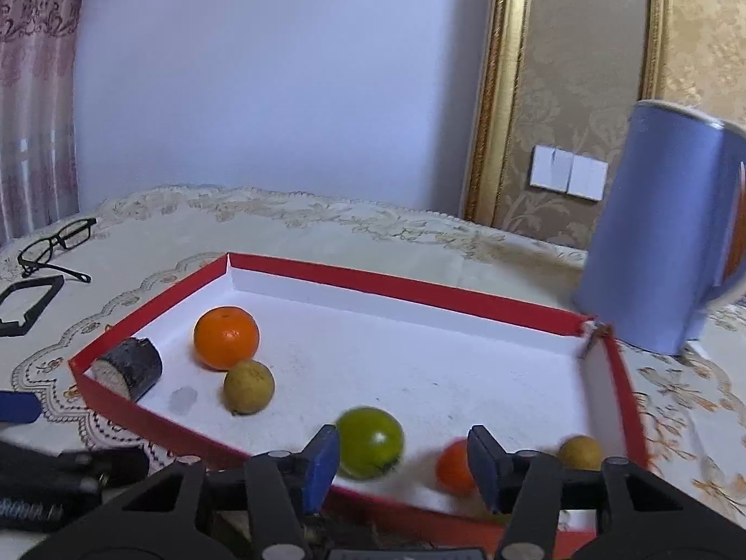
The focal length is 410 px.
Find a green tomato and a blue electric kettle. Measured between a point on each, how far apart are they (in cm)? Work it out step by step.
Green tomato: at (369, 441), depth ≈ 17.8 cm
Blue electric kettle: at (676, 223), depth ≈ 28.7 cm
Gap across the image ≈ 29.0 cm
Depth gap = 28.7 − 17.8 = 10.9 cm
Total distance = √(gap across the image² + depth gap²) = √(29.0² + 10.9²) = 31.0 cm
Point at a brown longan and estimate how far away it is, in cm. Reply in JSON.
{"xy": [249, 387], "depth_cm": 20.4}
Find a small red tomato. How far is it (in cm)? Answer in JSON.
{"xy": [454, 467], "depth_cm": 18.1}
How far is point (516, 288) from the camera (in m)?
0.415
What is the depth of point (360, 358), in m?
0.272
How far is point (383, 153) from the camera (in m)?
0.881
